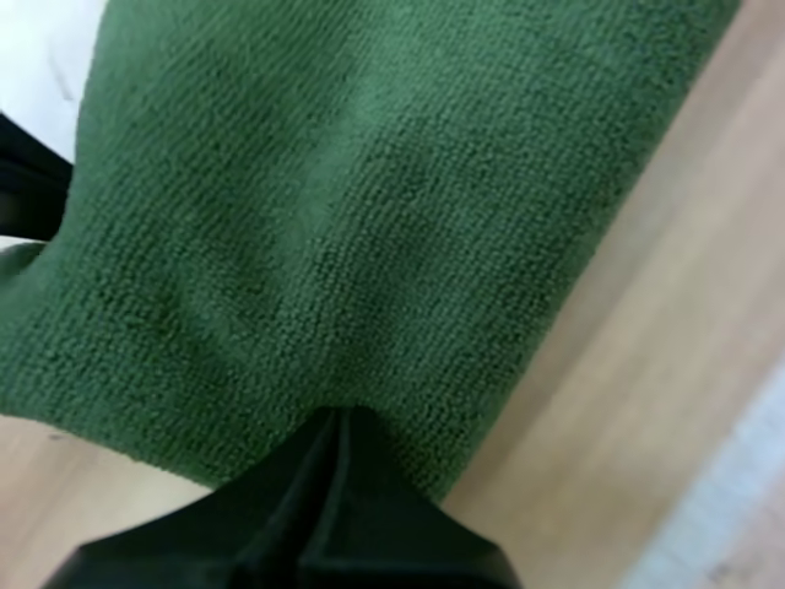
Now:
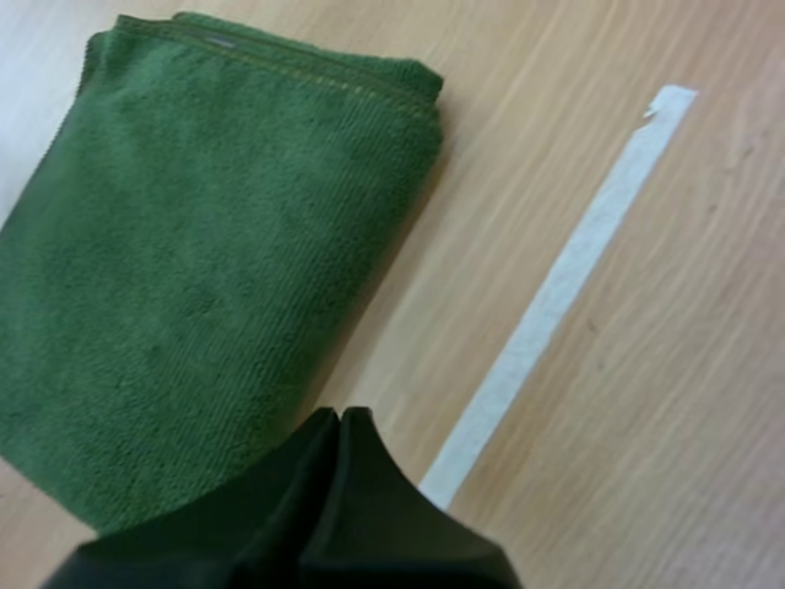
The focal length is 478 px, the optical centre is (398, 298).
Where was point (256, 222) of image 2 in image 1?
[494, 54]
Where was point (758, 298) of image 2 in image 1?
out of view
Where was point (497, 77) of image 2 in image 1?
out of view
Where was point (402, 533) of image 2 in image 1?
on the gripper
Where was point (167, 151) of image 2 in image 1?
out of view
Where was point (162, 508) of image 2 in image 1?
hidden
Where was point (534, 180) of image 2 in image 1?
out of view
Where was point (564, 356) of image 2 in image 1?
out of view
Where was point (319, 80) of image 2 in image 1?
out of view
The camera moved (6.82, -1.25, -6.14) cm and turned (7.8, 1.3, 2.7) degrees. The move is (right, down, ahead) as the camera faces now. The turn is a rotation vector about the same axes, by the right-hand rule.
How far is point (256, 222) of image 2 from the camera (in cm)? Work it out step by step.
Same point in image 1: (494, 54)
Lens distortion: small
Without the rotation = (494, 54) rotated by (-7.8, -1.3, -2.7) degrees = (468, 128)
Shift in x = 468 − 256 = 212 px
Pixels from centre = 468 − 398 = 70 px
Depth = (focal length × move right − pixels from centre × move ahead) ÷ shift = (478 × 6.82 − 70 × (-6.14)) ÷ 212 = (3259.96 − (-429.8)) ÷ 212 = 3689.76 ÷ 212 = 17.4 cm
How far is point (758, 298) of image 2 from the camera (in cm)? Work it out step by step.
Same point in image 1: out of view, so can't triangulate
Depth ≈ 15.0 cm
